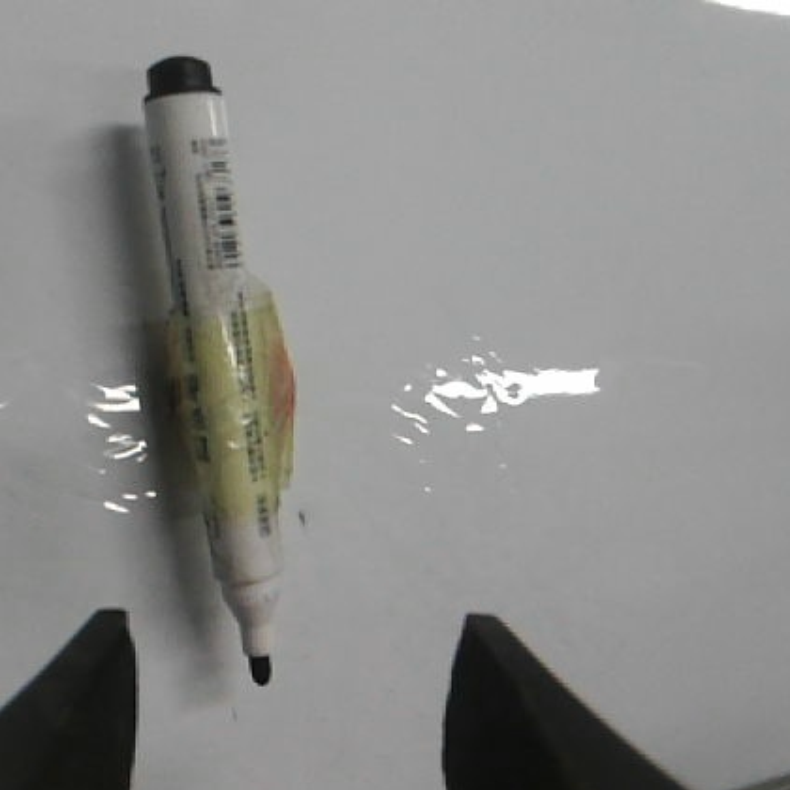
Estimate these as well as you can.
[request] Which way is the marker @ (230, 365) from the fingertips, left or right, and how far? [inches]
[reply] I'd say 0.5 in left.
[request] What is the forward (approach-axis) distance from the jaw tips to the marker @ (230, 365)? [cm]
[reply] That'd be 8.3 cm.
